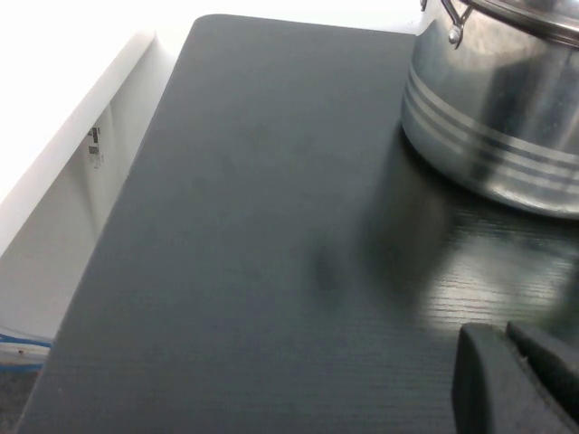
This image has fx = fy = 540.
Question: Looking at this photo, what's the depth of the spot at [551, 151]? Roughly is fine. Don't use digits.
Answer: thirty-three centimetres

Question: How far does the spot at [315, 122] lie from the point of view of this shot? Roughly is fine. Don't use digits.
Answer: forty-four centimetres

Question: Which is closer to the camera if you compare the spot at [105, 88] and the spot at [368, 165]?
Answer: the spot at [368, 165]

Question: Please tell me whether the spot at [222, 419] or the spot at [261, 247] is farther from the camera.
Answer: the spot at [261, 247]

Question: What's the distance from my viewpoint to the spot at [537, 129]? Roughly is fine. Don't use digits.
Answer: thirty-two centimetres

